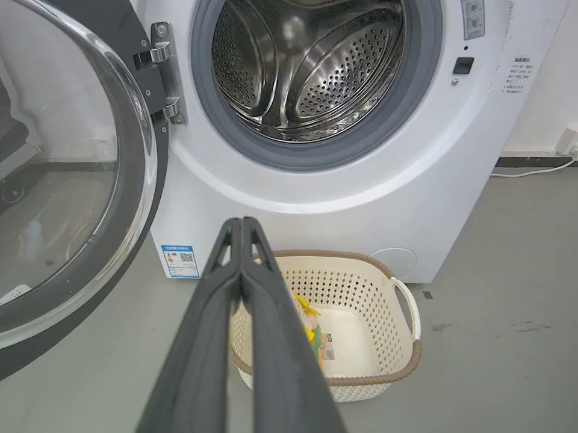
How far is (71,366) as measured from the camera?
1.745 ft

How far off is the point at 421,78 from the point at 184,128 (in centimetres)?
35.6

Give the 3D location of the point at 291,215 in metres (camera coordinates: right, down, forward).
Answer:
(0.002, -0.001, 0.550)

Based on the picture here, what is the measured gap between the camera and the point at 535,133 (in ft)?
3.49

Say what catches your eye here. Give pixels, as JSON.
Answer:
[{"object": "door", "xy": [5, 192]}]

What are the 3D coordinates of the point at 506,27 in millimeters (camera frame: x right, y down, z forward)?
(271, -236, 382)

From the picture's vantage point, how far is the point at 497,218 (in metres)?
0.93

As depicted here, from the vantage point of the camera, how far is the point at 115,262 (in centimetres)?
28.6

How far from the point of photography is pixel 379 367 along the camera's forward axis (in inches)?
21.56

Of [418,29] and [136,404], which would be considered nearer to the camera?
[418,29]

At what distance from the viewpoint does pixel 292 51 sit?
2.315ft

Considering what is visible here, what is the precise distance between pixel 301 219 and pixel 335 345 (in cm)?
26.0

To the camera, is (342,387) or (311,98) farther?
(311,98)

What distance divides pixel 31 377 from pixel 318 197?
0.67 metres

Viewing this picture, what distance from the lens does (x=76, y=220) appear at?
315mm

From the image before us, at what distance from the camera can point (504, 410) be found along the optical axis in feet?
1.76

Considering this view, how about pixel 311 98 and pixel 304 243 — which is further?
pixel 311 98

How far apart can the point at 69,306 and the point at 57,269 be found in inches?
3.34
